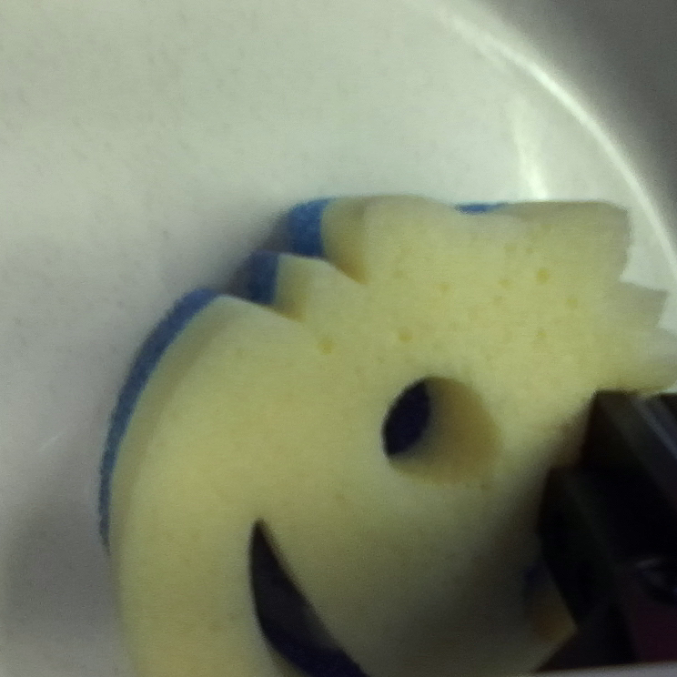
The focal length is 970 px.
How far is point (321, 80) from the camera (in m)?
0.163
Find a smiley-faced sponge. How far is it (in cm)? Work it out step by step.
Pixel: (441, 321)
Endpoints: (134, 664), (622, 269)
Span in the image = sqrt((622 - 134)**2 + (664 - 269)**2) = 628 px
Real span ~ 9.2 cm
Distance = focal length * real span / span in the image = 970 * 9.2 / 628 = 14.2 cm
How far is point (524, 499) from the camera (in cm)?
14.7
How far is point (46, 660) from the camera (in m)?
0.177
